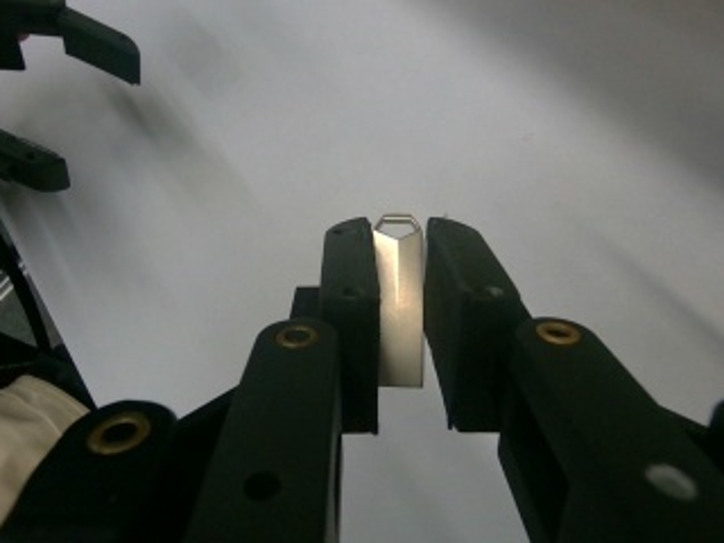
the small silver metal tag at (401, 306) distance from viewpoint (millimeters) = 94
the surface at (587, 268) distance from viewpoint (millimeters) = 198
the surface at (544, 272) distance from viewpoint (millimeters) = 203
